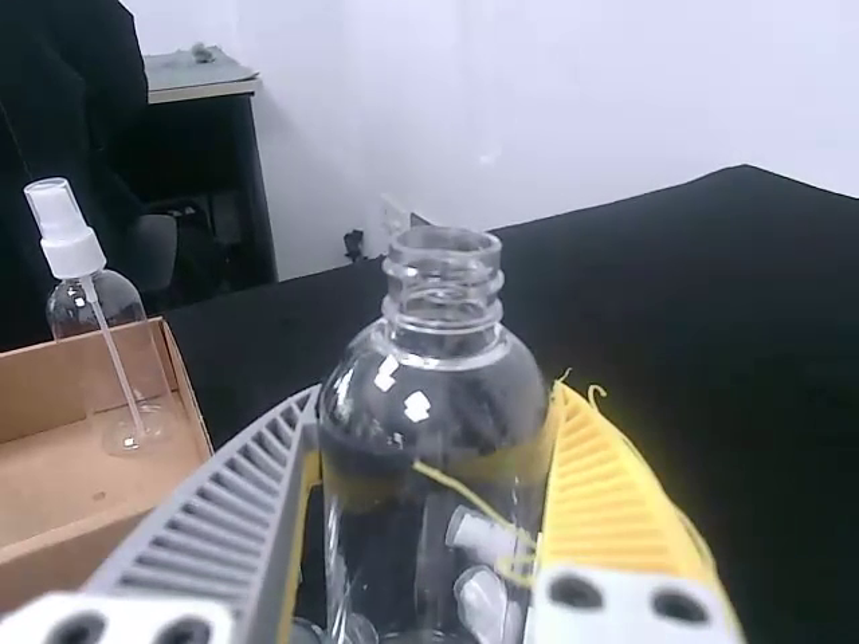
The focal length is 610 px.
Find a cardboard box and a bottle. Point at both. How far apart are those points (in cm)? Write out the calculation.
Cardboard box: at (73, 499), depth ≈ 30.6 cm
Bottle: at (436, 436), depth ≈ 10.3 cm
Gap across the image ≈ 18.8 cm
Depth gap = 30.6 - 10.3 = 20.3 cm
Total distance = sqrt(gap across the image^2 + depth gap^2) = sqrt(18.8^2 + 20.3^2) = 27.7 cm
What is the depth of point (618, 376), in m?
0.386
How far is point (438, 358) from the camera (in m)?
0.105
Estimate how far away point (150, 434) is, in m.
0.331
